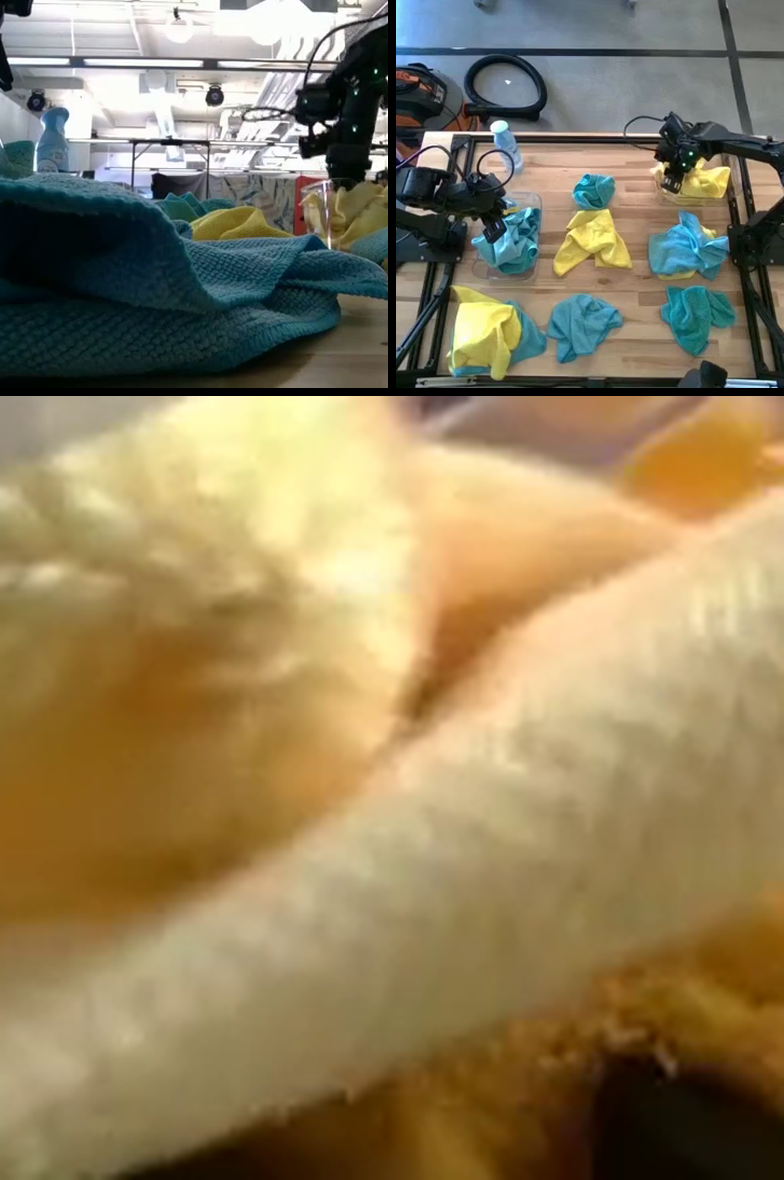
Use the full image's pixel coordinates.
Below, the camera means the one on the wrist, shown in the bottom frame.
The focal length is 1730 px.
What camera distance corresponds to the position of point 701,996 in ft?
0.328

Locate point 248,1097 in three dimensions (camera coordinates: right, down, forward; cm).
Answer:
(-0.7, 1.5, 8.2)

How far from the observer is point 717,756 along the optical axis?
0.084 m

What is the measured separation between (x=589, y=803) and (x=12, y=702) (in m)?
0.029

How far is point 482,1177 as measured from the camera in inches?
3.88

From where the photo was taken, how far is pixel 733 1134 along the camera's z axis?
0.092 metres

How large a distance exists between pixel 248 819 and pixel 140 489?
0.68 inches

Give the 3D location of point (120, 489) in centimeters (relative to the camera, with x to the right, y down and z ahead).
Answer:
(-1.3, -1.5, 8.5)

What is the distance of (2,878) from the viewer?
0.091m

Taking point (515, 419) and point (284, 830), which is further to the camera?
point (515, 419)

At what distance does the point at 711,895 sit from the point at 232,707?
0.083 ft

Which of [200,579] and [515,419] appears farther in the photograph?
[515,419]

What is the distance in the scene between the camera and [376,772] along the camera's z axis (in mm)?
88

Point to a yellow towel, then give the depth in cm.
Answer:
(684, 718), 8.4 cm

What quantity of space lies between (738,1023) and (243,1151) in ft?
0.095

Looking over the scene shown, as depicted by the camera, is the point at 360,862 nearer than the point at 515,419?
Yes

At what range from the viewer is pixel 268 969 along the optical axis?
0.267 ft

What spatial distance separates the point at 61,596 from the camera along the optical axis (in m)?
0.085
